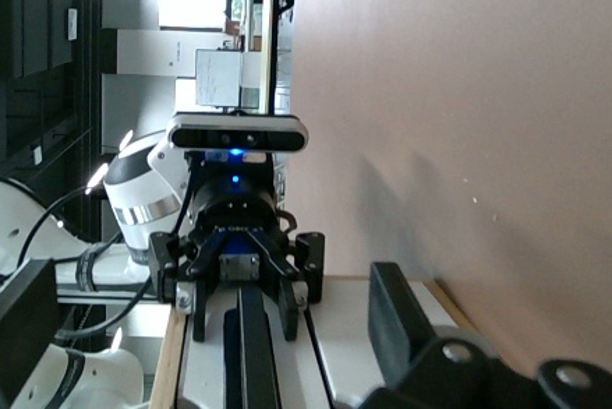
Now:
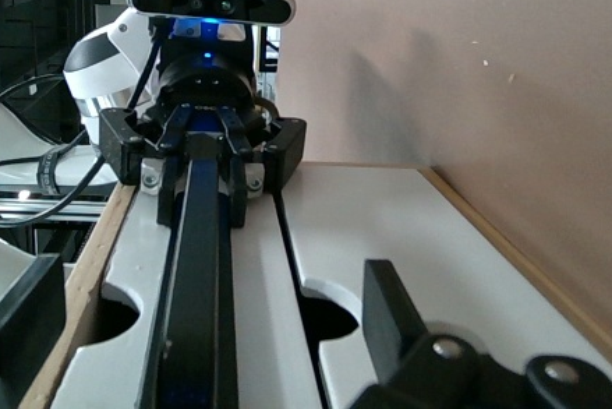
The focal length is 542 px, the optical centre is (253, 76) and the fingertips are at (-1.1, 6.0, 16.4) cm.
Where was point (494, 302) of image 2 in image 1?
out of view
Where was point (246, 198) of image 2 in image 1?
[296, 316]
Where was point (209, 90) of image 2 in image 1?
[239, 212]
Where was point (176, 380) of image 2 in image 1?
out of view
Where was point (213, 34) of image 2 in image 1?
[239, 157]
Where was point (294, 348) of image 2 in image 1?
out of view
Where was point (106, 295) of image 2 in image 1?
[180, 408]
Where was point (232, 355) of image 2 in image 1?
out of view
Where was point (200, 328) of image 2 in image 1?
out of view
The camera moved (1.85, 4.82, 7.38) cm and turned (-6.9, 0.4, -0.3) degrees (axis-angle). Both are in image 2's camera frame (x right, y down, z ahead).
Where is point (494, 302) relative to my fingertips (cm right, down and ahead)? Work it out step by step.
Match in image 1: out of view, so can't triangulate
Depth by eye ≈ 22.4 cm
Right of the camera ≈ 10.1 cm
Down from the camera ≈ 9.4 cm
From the fingertips = (right, down, depth) - fingertips = (10.1, 9.4, 22.4) - (-1.1, 6.0, 16.4) = (11.2, 3.4, 6.0) cm
Would closing now pinch that exact spot? no
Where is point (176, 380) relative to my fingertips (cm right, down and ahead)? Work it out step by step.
Match in image 1: out of view, so can't triangulate
Depth by eye ≈ 13.6 cm
Right of the camera = (x - centre x) · depth / focal length = (176 - 253) · 13.6 / 542 = -1.9 cm
Down from the camera = (y - centre y) · depth / focal length = (380 - 76) · 13.6 / 542 = 7.6 cm
From the fingertips = (right, down, depth) - fingertips = (-1.9, 7.6, 13.6) - (-1.1, 6.0, 16.4) = (-0.8, 1.6, -2.8) cm
Would closing now pinch that exact spot? maybe
